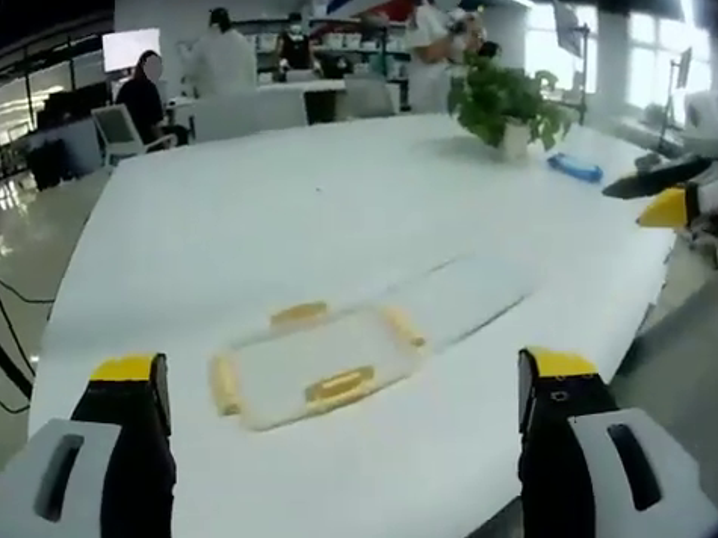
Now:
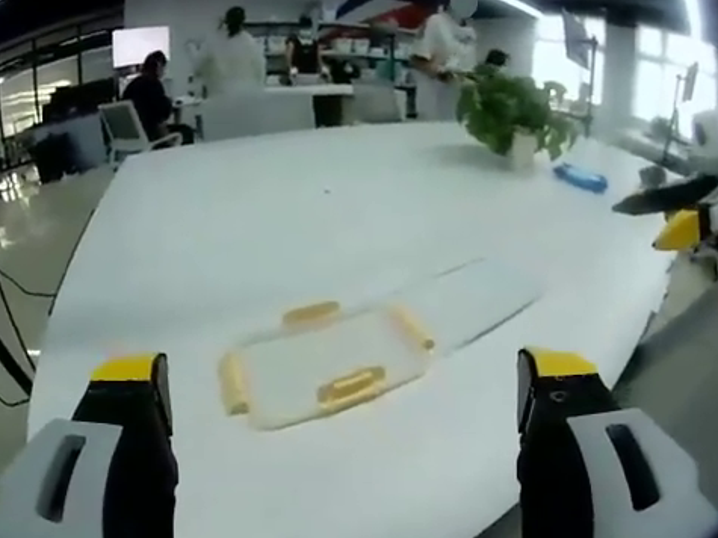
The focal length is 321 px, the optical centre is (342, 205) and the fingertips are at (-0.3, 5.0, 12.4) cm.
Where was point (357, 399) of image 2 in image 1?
[345, 399]
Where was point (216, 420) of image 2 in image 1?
[210, 421]
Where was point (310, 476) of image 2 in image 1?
[302, 476]
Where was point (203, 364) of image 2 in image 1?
[195, 367]
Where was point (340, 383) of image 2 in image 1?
[328, 383]
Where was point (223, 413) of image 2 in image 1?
[216, 414]
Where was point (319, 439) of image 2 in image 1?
[311, 438]
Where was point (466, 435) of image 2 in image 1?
[458, 434]
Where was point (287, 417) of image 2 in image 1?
[278, 418]
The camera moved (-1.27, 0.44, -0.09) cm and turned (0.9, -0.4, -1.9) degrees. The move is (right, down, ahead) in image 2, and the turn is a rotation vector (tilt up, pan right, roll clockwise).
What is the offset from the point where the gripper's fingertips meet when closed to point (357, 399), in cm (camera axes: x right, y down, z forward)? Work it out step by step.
In image 1: (345, 399)
Lens distortion: too large to triangulate
Depth by eye ~ 23.5 cm
Right of the camera ~ 1.3 cm
Down from the camera ~ 16.4 cm
From the fingertips = (right, down, depth) - fingertips = (1.3, 16.4, 23.5) - (-0.3, 5.0, 12.4) = (1.6, 11.4, 11.1) cm
Is that point where the fingertips would close? no
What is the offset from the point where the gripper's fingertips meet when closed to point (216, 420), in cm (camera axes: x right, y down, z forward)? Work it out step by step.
In image 1: (210, 421)
Lens distortion: too large to triangulate
Depth by eye ~ 21.1 cm
Right of the camera ~ -10.6 cm
Down from the camera ~ 18.2 cm
From the fingertips = (right, down, depth) - fingertips = (-10.6, 18.2, 21.1) - (-0.3, 5.0, 12.4) = (-10.3, 13.2, 8.7) cm
Is that point where the fingertips would close? no
